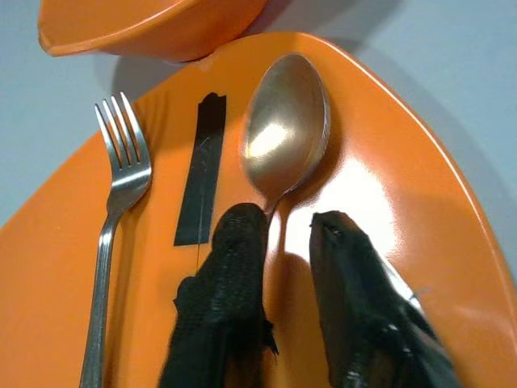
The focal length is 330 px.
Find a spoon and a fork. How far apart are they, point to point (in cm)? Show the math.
Spoon: pixel (284, 130), depth ~ 11.2 cm
Fork: pixel (113, 210), depth ~ 15.5 cm
Gap across the image ~ 8.2 cm
Depth gap = 15.5 - 11.2 = 4.3 cm
Distance = sqrt(gap across the image**2 + depth gap**2) = sqrt(8.2**2 + 4.3**2) = 9.3 cm
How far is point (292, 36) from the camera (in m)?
0.135
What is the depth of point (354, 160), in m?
0.108
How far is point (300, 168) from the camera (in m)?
0.107
